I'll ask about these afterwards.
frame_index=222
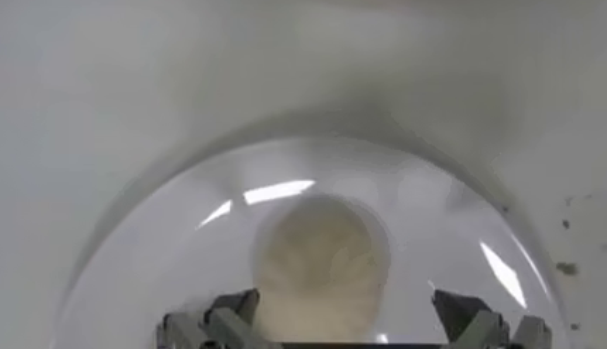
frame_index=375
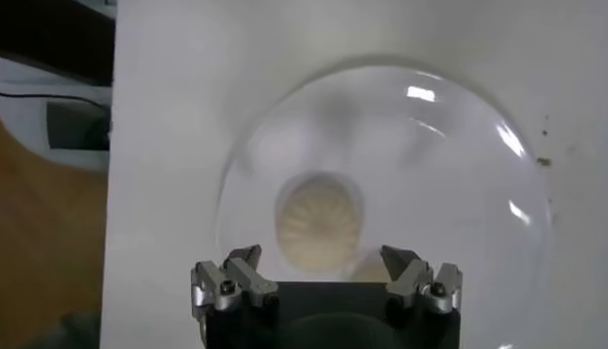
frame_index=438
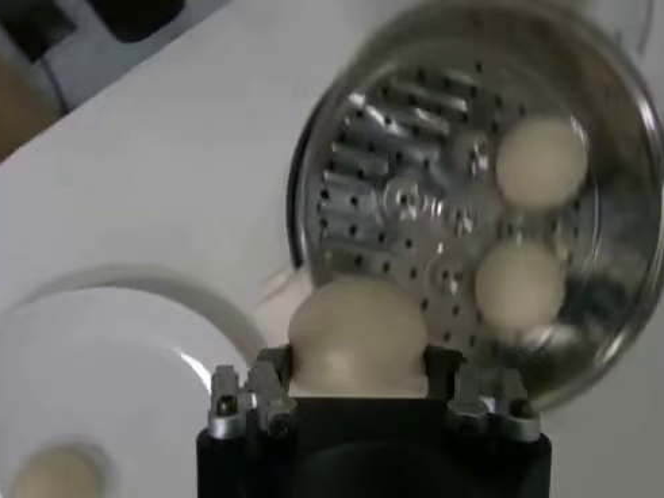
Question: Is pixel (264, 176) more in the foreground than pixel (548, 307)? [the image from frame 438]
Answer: no

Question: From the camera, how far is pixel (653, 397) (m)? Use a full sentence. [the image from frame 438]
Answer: The camera sees pixel (653, 397) at a depth of 0.598 m.

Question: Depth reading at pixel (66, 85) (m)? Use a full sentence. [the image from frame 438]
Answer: The distance between the lens and pixel (66, 85) is 0.888 m.

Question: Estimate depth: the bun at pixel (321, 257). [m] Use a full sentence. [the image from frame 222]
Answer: Seen from the camera, the bun at pixel (321, 257) lies at a depth of 0.289 m.

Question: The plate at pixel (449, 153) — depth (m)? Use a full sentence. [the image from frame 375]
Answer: The distance from the camera to the plate at pixel (449, 153) is 0.317 m.

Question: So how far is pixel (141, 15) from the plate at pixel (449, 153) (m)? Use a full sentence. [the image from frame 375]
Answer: Measured point to point, pixel (141, 15) and the plate at pixel (449, 153) are 0.347 m apart.

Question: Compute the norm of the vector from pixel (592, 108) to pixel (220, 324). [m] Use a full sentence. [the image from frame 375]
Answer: Pixel (592, 108) and pixel (220, 324) sit about 0.408 m from each other.

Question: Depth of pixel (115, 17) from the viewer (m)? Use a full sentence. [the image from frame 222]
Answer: The z-distance from the camera to pixel (115, 17) is 0.317 m.

